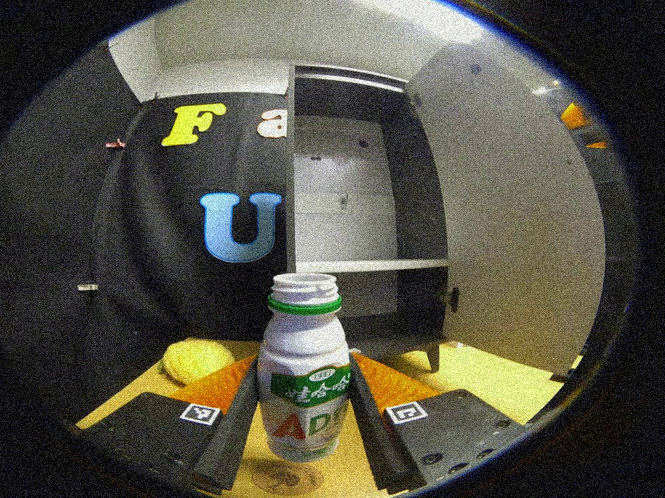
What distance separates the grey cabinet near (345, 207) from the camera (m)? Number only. 0.712
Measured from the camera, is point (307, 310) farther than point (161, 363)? No.
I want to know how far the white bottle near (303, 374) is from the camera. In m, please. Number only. 0.094
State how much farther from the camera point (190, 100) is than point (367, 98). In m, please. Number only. 0.150
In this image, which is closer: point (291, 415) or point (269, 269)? point (291, 415)
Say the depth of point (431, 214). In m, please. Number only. 0.545
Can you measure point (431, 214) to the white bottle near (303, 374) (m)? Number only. 0.557
